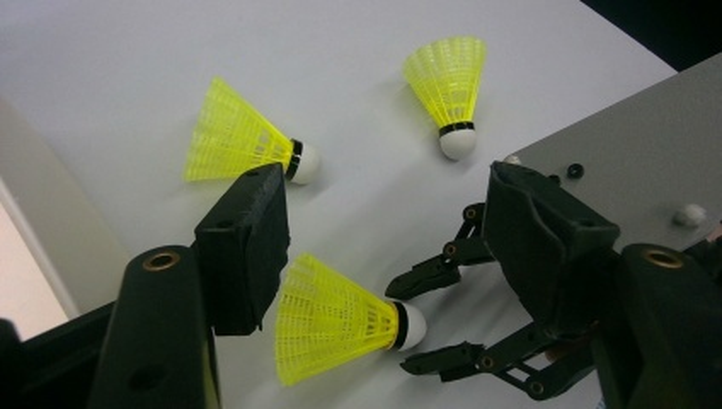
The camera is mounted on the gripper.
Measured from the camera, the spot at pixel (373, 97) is 0.299 m away.
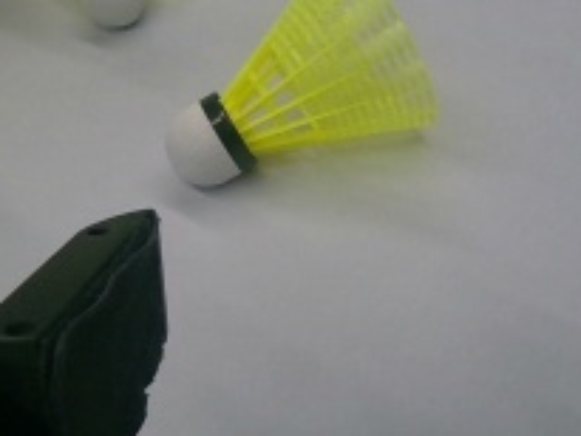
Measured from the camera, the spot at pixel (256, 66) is 0.190 m away.
